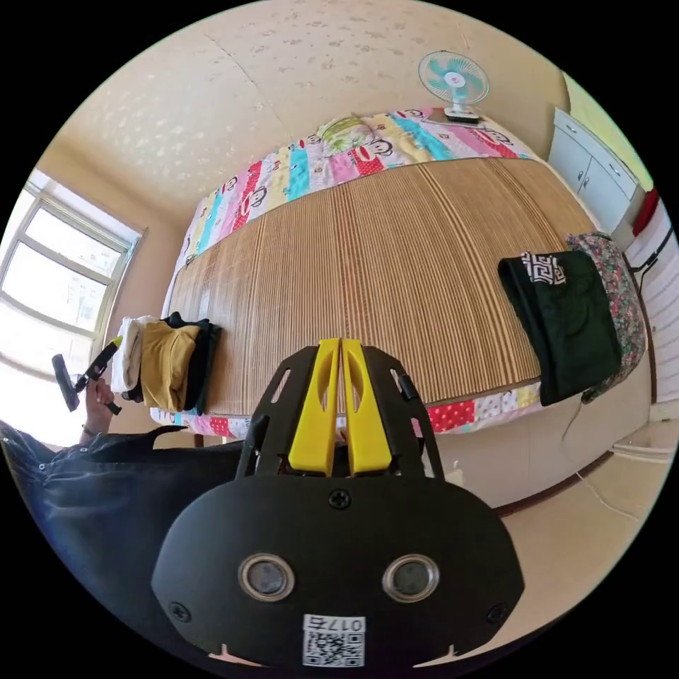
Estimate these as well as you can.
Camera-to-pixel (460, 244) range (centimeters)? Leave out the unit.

42.3

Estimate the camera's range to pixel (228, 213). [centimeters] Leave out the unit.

86.9

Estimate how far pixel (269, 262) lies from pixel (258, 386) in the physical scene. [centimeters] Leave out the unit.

41.5

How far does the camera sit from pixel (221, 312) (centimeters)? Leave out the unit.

66.1

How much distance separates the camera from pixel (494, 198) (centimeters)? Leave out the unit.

40.2

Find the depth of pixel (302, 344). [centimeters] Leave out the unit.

50.1

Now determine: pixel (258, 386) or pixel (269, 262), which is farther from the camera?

pixel (269, 262)

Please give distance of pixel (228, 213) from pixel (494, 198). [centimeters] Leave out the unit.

123.8

